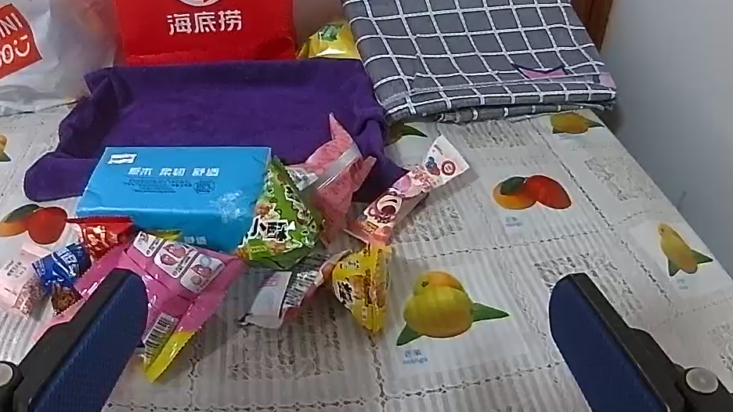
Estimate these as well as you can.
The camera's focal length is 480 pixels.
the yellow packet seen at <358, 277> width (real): 4.0 centimeters
